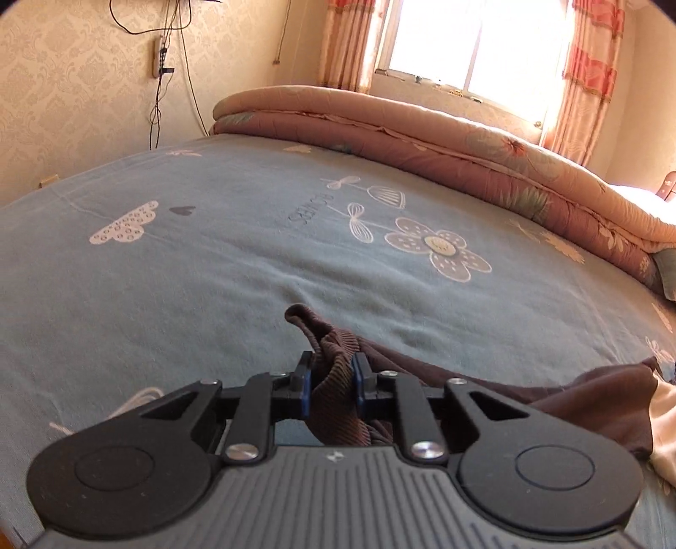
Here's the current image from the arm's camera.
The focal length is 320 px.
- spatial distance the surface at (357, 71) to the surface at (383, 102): 5ft
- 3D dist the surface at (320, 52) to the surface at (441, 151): 6ft
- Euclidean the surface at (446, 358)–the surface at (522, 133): 8ft
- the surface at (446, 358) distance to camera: 1ft
